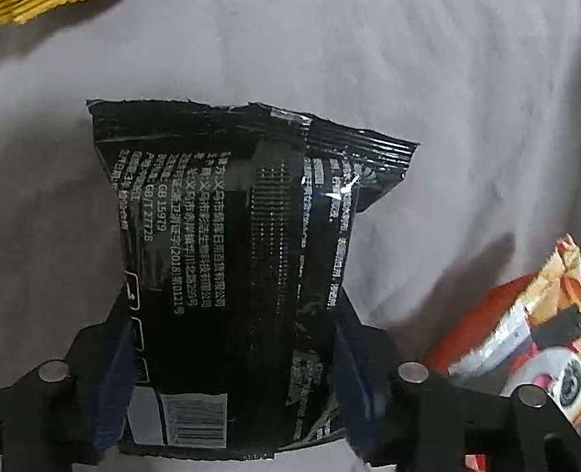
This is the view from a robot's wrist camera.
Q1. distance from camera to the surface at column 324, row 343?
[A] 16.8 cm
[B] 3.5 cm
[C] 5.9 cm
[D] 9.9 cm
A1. D

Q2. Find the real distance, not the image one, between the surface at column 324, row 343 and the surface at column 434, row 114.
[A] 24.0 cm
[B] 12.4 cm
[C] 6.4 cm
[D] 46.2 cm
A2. C

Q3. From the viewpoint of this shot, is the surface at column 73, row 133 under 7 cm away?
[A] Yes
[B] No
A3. B

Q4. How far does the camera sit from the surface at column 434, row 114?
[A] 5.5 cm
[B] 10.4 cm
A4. B

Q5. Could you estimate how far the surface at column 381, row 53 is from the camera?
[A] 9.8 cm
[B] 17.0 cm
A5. A

